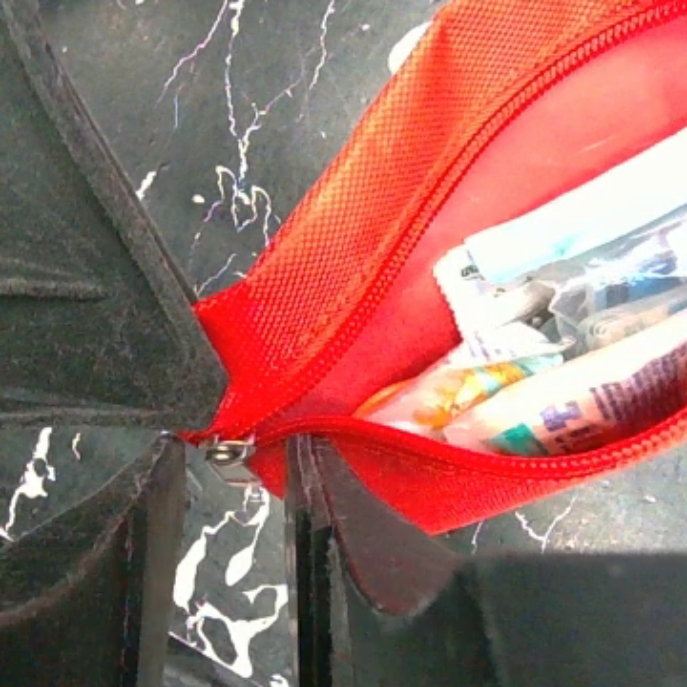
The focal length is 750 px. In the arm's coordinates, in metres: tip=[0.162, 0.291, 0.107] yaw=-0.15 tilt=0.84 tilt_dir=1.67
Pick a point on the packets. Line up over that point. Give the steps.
Packets: at (579, 376)
Where the gripper would land: (319, 397)
Error right in the image ≈ 0.064 m
Error up in the image ≈ 0.016 m
Image right, in the arm's axes = (cos(yaw), sin(yaw)) = (cos(-0.15), sin(-0.15)) = (0.989, -0.149)
Image up, in the arm's axes = (-sin(yaw), cos(yaw)) = (0.149, 0.989)
Move = error right × image right + error up × image up = 0.064 × (0.989, -0.149) + 0.016 × (0.149, 0.989) = (0.066, 0.006) m
Target = tip + move = (0.162, 0.291) + (0.066, 0.006) = (0.228, 0.297) m
Distance to move = √(0.066² + 0.006²) = 0.066 m
Lined up before the move (within 0.02 m)? 0.066 ≥ 0.02, so no
